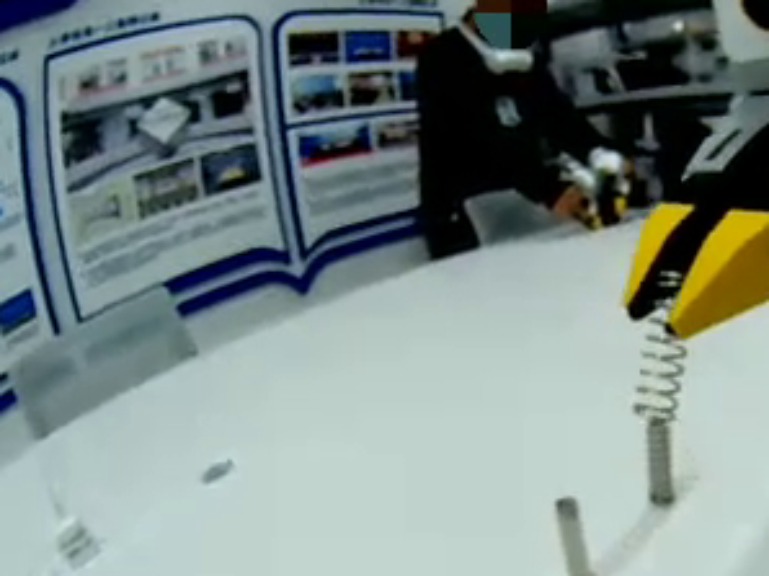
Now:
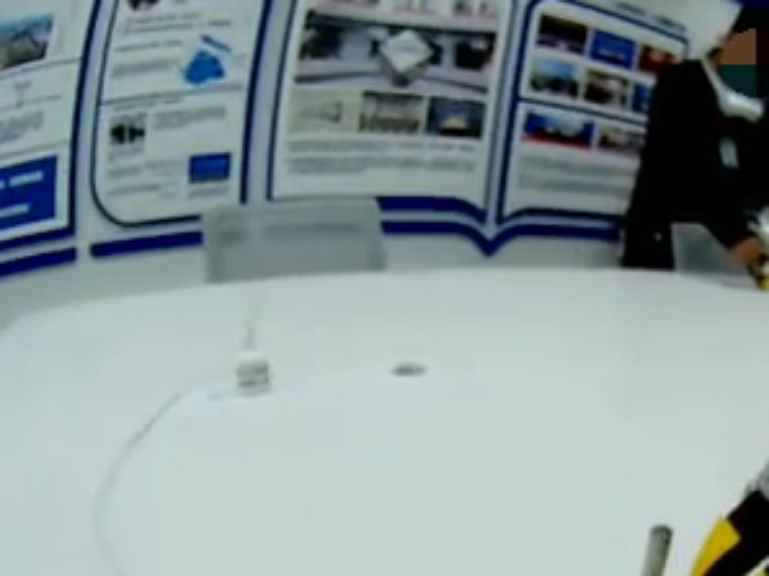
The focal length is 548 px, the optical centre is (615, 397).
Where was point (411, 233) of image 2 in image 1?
[223, 300]
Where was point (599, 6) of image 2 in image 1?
[345, 7]
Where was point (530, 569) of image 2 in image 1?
out of view
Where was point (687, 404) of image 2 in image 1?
[503, 400]
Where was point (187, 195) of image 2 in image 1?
[5, 347]
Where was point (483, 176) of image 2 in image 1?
[275, 217]
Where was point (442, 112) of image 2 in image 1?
[216, 167]
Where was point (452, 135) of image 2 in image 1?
[233, 187]
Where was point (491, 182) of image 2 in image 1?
[284, 220]
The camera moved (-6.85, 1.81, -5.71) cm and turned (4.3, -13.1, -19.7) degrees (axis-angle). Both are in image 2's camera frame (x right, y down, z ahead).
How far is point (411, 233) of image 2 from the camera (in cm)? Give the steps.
Match in image 1: (223, 300)
Lens distortion: too large to triangulate
Estimated depth ≈ 213.2 cm
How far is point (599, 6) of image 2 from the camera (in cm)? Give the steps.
Match in image 1: (345, 7)
Lens distortion: too large to triangulate
Estimated depth ≈ 214.4 cm
